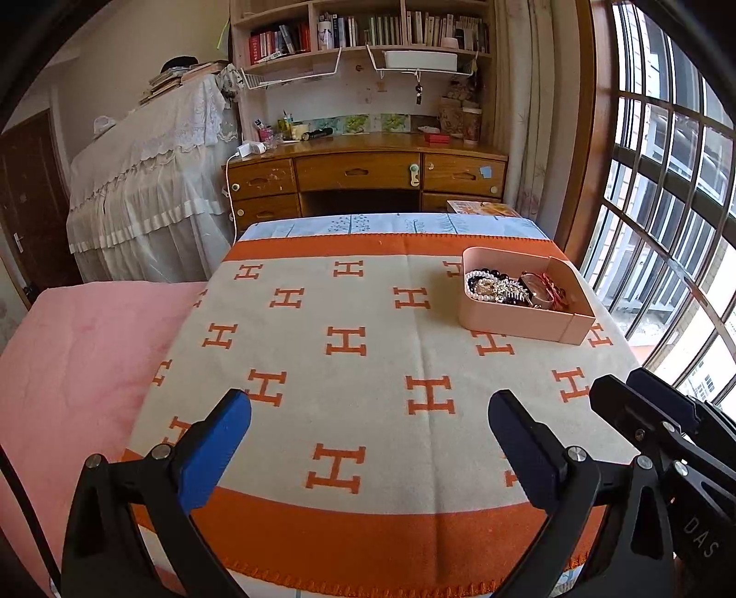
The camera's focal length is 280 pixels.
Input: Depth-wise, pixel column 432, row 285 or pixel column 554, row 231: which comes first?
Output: Looks like pixel column 432, row 285.
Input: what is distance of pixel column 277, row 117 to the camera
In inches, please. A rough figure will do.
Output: 50 inches.
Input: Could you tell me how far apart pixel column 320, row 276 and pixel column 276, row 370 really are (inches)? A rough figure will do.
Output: approx 7 inches
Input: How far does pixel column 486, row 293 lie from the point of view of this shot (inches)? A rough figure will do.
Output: It's about 14 inches away.
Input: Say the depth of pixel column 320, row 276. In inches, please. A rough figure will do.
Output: It's about 17 inches away.
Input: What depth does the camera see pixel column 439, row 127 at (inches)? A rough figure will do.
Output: It's about 49 inches away.
